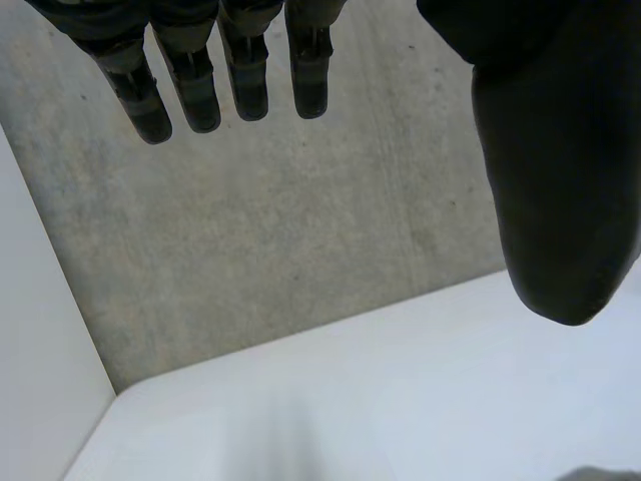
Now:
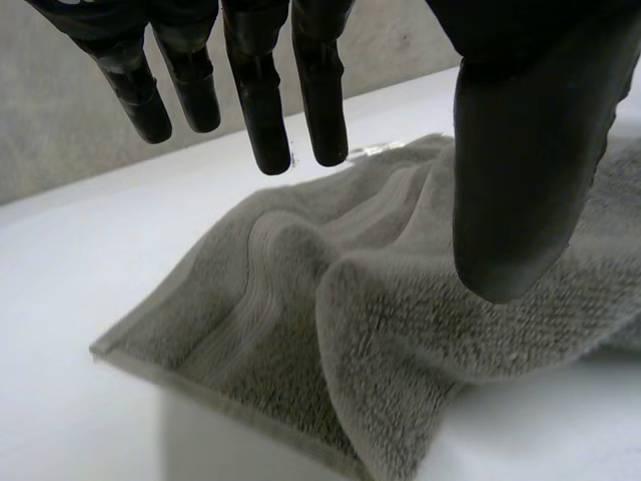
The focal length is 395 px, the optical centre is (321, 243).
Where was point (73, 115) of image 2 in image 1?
[207, 306]
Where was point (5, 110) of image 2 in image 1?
[156, 304]
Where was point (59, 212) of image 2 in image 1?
[186, 411]
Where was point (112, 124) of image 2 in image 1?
[237, 313]
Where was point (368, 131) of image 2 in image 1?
[486, 346]
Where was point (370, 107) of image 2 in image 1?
[483, 304]
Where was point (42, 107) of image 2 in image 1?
[184, 300]
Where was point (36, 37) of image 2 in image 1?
[190, 247]
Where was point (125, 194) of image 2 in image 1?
[245, 399]
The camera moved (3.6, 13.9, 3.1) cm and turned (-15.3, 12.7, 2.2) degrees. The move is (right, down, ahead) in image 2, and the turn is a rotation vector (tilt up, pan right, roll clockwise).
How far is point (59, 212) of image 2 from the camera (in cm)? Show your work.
In image 1: (186, 411)
Lens distortion: small
With the camera's turn undone = (186, 411) rotated by (15.3, -12.7, -2.2) degrees = (99, 314)
Disparity in y = 314 − 212 = 102 px
Pixels from centre = 314 − 243 = 71 px
Depth = (focal length × move down − pixels from centre × move ahead) / disparity = (395 × 13.9 − 71 × 3.1) / 102 = (5490.5 − 220.1) / 102 = 5270.4 / 102 = 51.7 cm
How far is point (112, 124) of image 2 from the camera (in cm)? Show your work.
In image 1: (237, 313)
Lens distortion: small
With the camera's turn undone = (237, 313) rotated by (15.3, -12.7, -2.2) degrees = (142, 213)
Disparity in y = 213 − 124 = 89 px
Pixels from centre = 213 − 243 = -30 px
Depth = (focal length × move down − pixels from centre × move ahead) / disparity = (395 × 13.9 − (-30) × 3.1) / 89 = (5490.5 − (-93)) / 89 = 5583.5 / 89 = 62.7 cm
